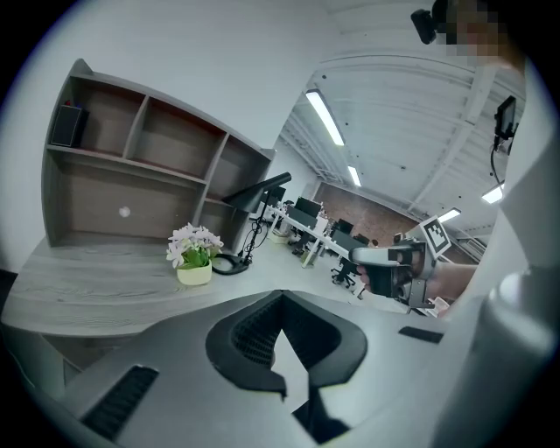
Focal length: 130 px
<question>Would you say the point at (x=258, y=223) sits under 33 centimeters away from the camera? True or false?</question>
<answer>False.</answer>
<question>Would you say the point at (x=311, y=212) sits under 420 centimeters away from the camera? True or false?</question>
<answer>True.</answer>
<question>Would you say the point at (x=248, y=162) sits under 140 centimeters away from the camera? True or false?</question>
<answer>True.</answer>
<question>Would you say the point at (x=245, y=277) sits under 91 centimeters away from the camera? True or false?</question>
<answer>True.</answer>
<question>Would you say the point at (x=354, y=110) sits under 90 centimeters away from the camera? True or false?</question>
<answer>False.</answer>
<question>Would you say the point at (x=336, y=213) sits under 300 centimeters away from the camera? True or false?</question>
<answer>False.</answer>
